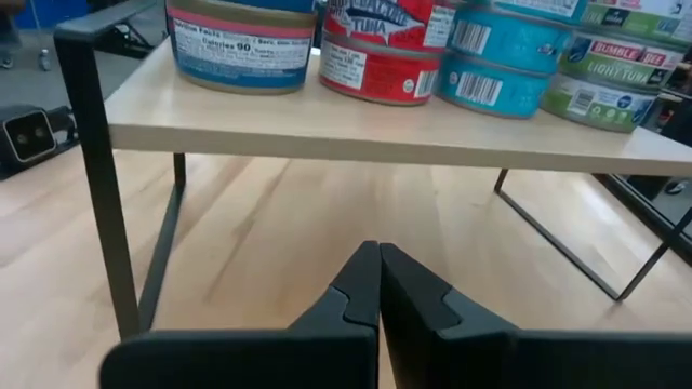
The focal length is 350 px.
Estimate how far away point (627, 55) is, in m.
0.246
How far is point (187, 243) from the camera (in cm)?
29.0
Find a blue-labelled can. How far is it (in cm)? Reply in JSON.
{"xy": [501, 91], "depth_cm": 23.9}
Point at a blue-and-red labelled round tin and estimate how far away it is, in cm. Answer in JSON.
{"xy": [407, 25], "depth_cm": 19.9}
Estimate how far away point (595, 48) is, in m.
0.256
